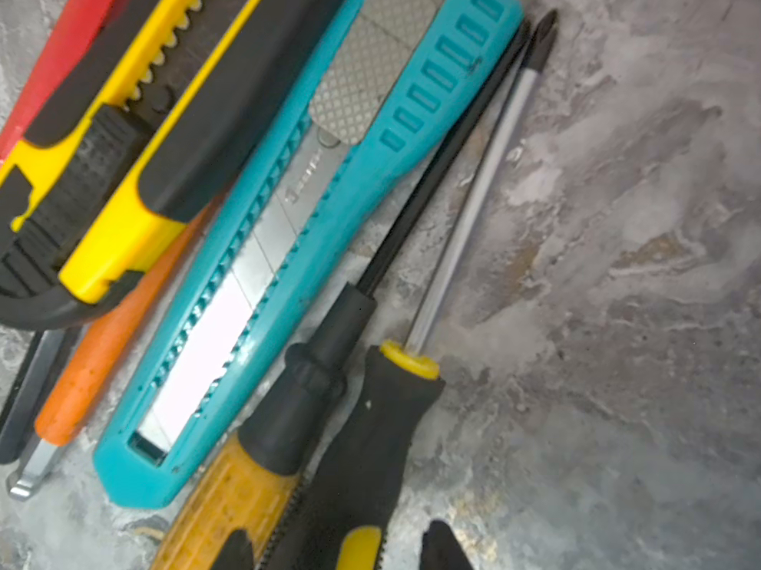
Sweeping a ruler's edge top-to-bottom across the picture, which object does it meet first, the teal utility knife at pixel column 303, row 212 or the black-and-yellow screwdriver at pixel column 367, row 449?
the teal utility knife
Which way, right or left in the image, would the yellow-and-black utility knife at pixel column 200, row 51 be shoved if the black-and-yellow screwdriver at pixel column 367, row 449 were pushed straight into it?
left
Dragging a cursor across the photo from the right edge to the left edge, which would it pass first, the yellow-and-black utility knife at pixel column 200, row 51 or the black-and-yellow screwdriver at pixel column 367, row 449?
the black-and-yellow screwdriver
Should the camera swing left or right to bring the orange-handled screwdriver at pixel column 207, row 530 toward the centre of the view?
left
Which way should the orange-handled screwdriver at pixel column 207, row 530 be pushed to move it toward the nearest side edge of the photo, left or right?
left
